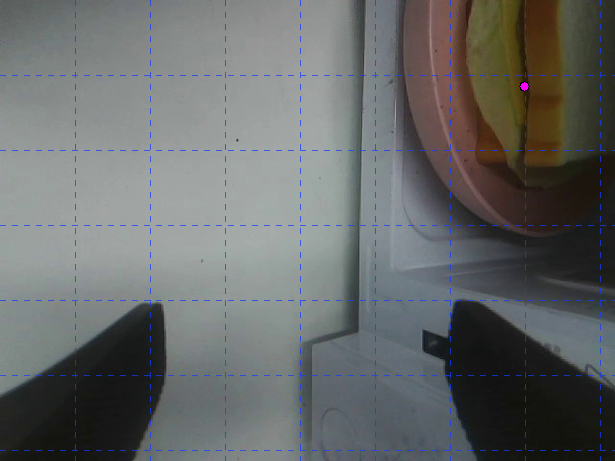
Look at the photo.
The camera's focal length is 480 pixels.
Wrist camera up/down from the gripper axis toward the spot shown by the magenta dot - Up
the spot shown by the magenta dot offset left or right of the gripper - Right 13.2 centimeters
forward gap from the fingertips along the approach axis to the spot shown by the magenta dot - 18.9 centimeters
